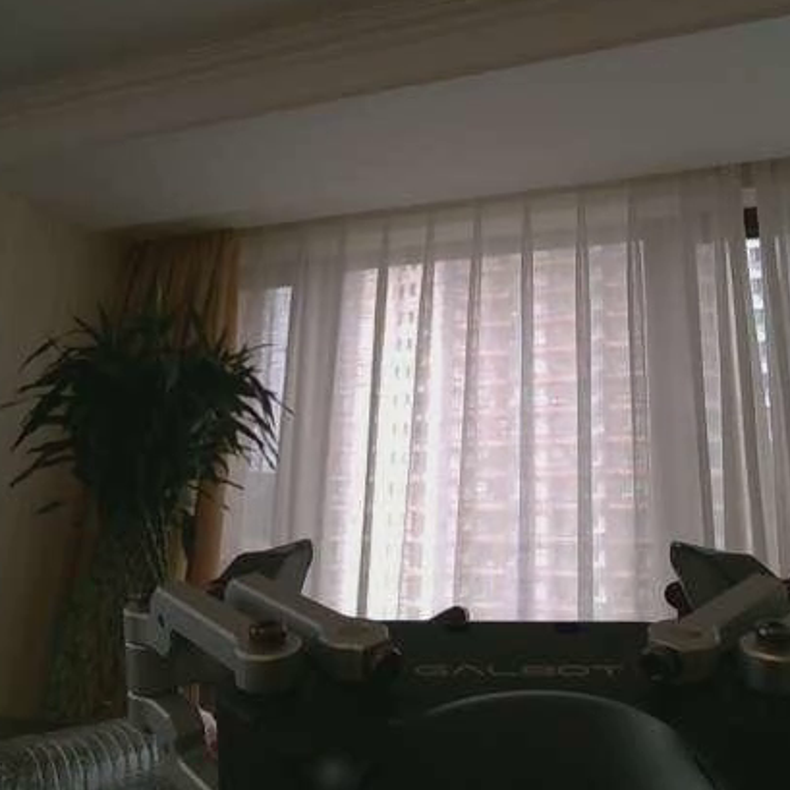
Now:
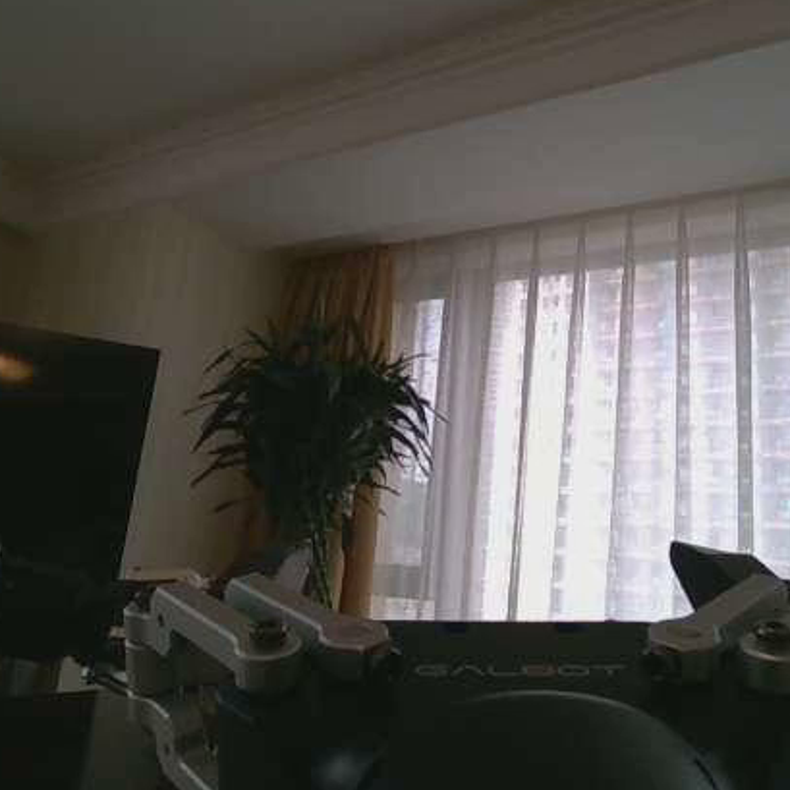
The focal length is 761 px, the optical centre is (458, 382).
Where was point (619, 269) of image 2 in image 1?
[467, 260]
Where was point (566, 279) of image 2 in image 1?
[416, 269]
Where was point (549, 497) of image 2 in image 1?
[401, 486]
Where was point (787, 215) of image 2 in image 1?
[623, 212]
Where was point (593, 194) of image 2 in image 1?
[442, 185]
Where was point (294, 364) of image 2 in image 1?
[128, 353]
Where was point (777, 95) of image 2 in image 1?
[613, 98]
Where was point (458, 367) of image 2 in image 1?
[307, 357]
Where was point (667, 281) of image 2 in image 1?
[514, 272]
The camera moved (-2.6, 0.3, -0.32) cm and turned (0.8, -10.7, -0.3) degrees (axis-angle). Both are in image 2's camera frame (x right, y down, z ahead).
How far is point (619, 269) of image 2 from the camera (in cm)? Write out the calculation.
In image 1: (467, 260)
Lens distortion: small
With the camera's turn undone = (467, 260) rotated by (-0.8, 10.7, 0.3) degrees = (612, 269)
Shift in x = 612 − 619 = -7 px, too small to triangulate
Estimated depth ≈ 274.5 cm
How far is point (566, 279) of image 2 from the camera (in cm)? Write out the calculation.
In image 1: (416, 269)
Lens distortion: small
With the camera's turn undone = (416, 269) rotated by (-0.8, 10.7, 0.3) degrees = (559, 279)
Shift in x = 559 − 566 = -7 px, too small to triangulate
Estimated depth ≈ 283.7 cm
